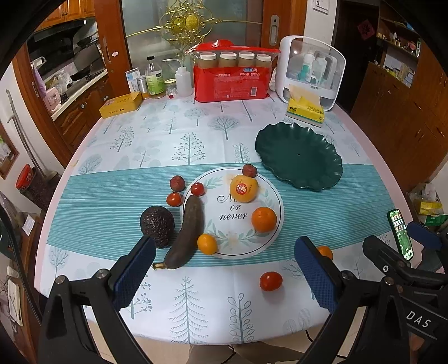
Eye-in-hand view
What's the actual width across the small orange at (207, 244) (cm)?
3.1 cm

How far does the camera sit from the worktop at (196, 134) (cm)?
45.6 cm

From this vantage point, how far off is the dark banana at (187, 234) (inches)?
10.4 in

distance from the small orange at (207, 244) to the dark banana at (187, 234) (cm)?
3.5 cm

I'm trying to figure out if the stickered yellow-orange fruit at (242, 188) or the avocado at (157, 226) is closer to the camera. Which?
the avocado

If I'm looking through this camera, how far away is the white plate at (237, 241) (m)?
0.288 m

